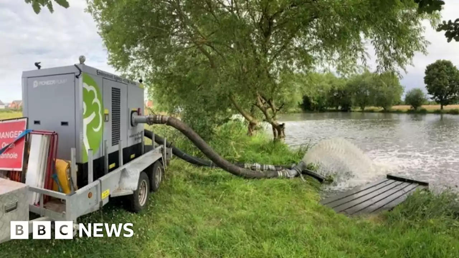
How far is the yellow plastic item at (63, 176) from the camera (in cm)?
295.7
